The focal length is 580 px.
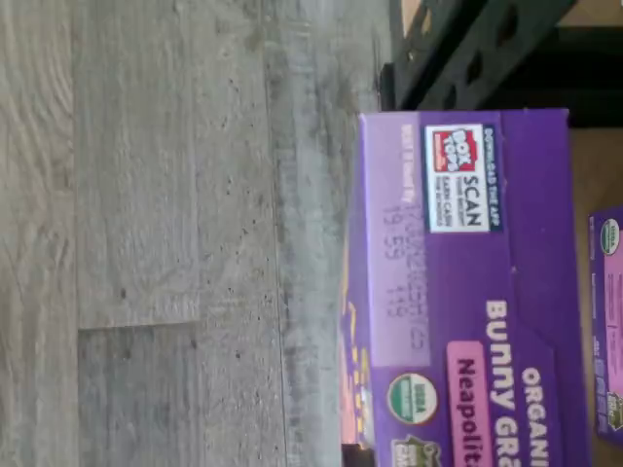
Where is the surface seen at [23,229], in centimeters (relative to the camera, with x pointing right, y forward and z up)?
(-21.1, 42.1, 1.1)

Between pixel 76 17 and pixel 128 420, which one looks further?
pixel 76 17

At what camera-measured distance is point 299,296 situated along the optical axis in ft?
1.41

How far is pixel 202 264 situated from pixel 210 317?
0.129 feet

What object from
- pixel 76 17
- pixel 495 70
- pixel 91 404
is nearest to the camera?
pixel 495 70

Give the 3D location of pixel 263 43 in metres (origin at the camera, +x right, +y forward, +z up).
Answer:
(-0.043, 0.449, 0.153)

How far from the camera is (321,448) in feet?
1.38

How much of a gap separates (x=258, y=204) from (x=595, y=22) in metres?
0.26

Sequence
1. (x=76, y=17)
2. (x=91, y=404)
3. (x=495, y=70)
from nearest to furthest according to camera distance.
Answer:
(x=495, y=70), (x=91, y=404), (x=76, y=17)

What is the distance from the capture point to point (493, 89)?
22.7cm

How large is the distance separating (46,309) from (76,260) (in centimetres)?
4.0

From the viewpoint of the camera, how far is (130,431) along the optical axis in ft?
1.34

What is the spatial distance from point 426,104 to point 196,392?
0.822 feet

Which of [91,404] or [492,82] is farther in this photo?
[91,404]

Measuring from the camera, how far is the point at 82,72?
43.6 centimetres

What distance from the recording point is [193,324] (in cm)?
42.2

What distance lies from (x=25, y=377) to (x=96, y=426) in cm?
6.0

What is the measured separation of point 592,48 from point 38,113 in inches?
14.56

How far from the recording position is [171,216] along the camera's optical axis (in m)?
0.43

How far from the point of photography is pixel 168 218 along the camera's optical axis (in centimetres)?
42.9

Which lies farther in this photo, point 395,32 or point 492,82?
point 395,32

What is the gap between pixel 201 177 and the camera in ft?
1.43

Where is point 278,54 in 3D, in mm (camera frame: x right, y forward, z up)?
(-31, 449, 144)
